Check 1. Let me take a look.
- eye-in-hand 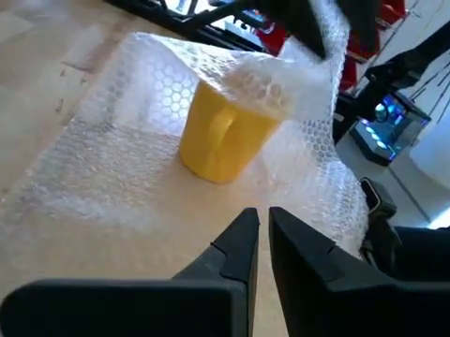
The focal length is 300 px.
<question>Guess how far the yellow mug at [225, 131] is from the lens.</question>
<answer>Around 262 millimetres.</answer>
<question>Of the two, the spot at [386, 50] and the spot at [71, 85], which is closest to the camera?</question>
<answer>The spot at [71, 85].</answer>
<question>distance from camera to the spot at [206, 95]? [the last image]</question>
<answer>Around 259 millimetres.</answer>
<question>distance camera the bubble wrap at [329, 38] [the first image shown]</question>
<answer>Around 210 millimetres.</answer>
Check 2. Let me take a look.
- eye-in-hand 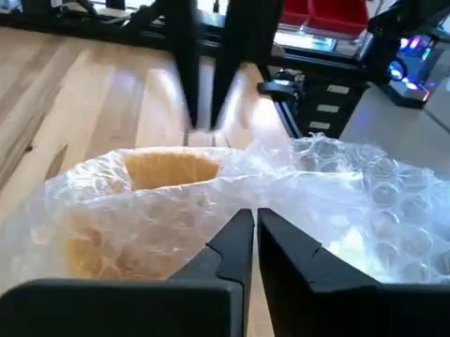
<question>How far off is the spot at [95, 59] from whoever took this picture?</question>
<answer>Around 464 millimetres.</answer>
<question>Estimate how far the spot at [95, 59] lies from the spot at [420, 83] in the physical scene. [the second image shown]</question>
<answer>Around 2784 millimetres.</answer>
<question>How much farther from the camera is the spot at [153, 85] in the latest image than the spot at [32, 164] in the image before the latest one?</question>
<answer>204 millimetres.</answer>
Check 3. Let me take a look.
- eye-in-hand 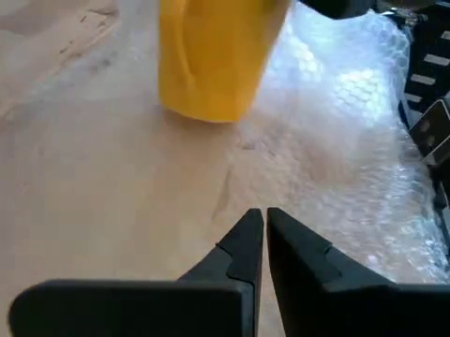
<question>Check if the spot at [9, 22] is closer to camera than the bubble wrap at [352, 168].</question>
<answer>No.</answer>
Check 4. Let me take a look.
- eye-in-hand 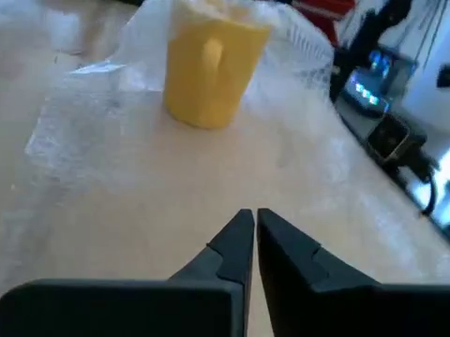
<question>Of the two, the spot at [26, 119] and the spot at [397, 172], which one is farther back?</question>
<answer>The spot at [397, 172].</answer>
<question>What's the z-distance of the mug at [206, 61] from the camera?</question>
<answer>Around 252 millimetres.</answer>
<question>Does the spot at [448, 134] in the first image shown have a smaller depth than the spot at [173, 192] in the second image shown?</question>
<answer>No.</answer>
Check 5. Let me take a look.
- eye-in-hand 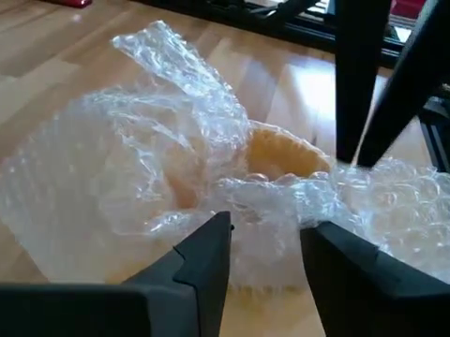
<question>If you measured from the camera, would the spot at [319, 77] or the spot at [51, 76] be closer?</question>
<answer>The spot at [51, 76].</answer>
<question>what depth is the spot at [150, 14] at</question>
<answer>Around 490 millimetres.</answer>
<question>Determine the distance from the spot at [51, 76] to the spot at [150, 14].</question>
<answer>Around 226 millimetres.</answer>
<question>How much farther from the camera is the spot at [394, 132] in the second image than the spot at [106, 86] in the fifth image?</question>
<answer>1798 millimetres.</answer>
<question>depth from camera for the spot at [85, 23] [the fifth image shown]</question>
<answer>Around 435 millimetres.</answer>
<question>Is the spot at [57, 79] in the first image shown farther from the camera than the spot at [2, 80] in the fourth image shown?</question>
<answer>Yes.</answer>
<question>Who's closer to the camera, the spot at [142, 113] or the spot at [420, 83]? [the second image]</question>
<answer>The spot at [142, 113].</answer>
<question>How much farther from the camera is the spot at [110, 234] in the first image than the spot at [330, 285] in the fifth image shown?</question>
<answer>137 millimetres.</answer>
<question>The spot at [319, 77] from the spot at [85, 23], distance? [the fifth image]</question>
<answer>Around 342 millimetres.</answer>
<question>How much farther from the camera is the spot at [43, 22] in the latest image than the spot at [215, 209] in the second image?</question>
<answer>288 millimetres.</answer>
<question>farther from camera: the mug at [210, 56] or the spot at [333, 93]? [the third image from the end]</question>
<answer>The spot at [333, 93].</answer>
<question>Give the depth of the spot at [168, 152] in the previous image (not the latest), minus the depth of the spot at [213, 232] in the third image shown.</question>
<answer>66 millimetres.</answer>
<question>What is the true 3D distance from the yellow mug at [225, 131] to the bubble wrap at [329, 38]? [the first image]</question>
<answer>Around 107 millimetres.</answer>
